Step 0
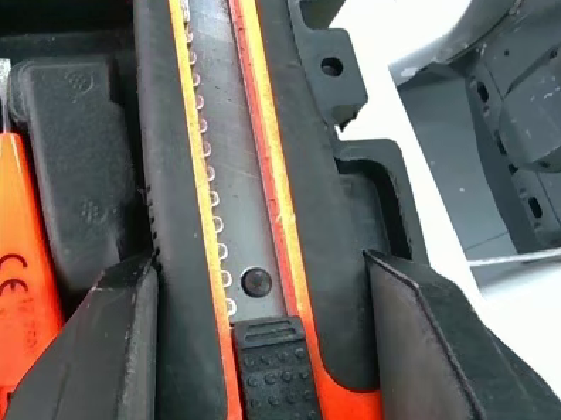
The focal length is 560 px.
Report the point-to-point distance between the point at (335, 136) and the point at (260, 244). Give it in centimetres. Roughly 3 cm.
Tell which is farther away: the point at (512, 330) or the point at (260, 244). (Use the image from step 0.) The point at (512, 330).
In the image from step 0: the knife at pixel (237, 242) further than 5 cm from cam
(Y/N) Y.
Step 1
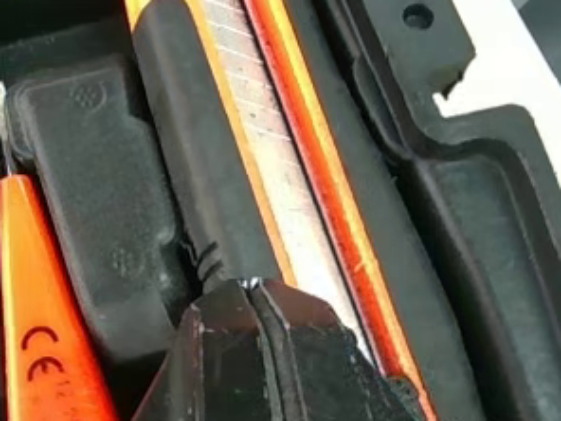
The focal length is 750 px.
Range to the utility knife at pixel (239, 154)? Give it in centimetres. Roughly 11 cm.
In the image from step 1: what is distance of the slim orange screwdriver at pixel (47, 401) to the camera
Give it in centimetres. Roughly 10 cm.
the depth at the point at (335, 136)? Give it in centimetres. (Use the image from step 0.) Roughly 11 cm.
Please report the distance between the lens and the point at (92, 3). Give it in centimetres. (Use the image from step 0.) Roughly 13 cm.
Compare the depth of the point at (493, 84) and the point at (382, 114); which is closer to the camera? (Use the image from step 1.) The point at (382, 114).
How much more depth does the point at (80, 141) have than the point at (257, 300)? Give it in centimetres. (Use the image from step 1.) Roughly 2 cm.
